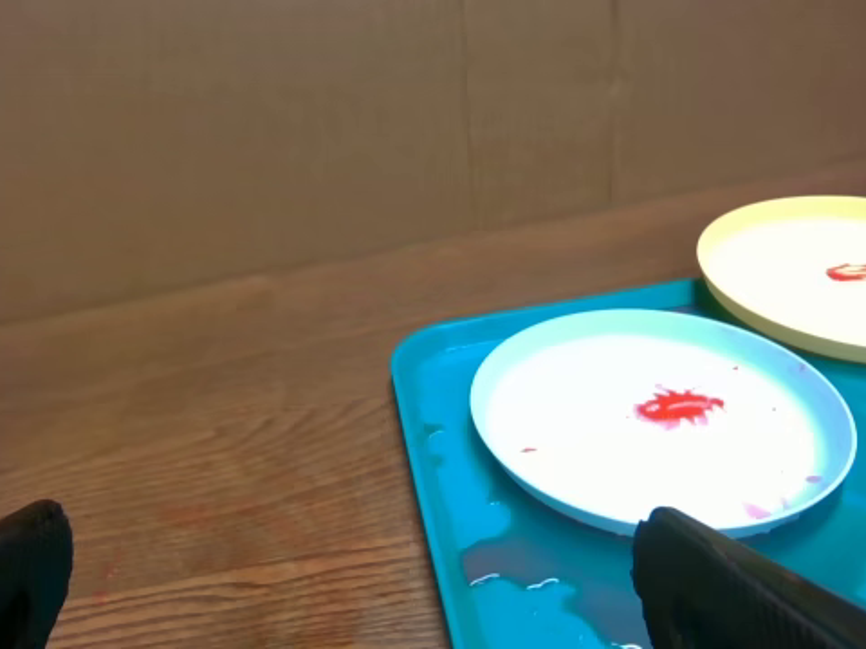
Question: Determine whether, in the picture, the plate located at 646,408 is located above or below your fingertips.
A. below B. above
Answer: B

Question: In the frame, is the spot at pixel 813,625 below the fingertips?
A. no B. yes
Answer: B

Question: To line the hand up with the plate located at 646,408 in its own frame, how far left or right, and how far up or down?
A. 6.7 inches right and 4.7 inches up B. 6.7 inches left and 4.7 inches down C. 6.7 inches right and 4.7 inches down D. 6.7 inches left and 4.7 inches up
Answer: C

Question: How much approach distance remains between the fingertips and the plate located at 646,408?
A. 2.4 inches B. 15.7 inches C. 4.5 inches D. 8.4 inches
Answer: D

